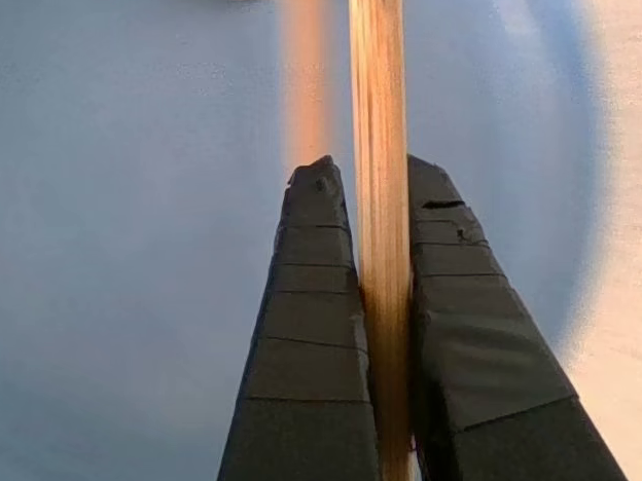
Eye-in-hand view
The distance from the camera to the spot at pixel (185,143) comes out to 17.0 centimetres.
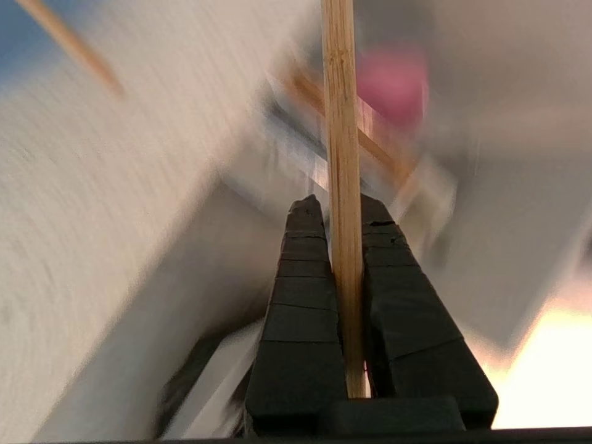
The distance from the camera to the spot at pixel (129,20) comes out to 22.3 centimetres.
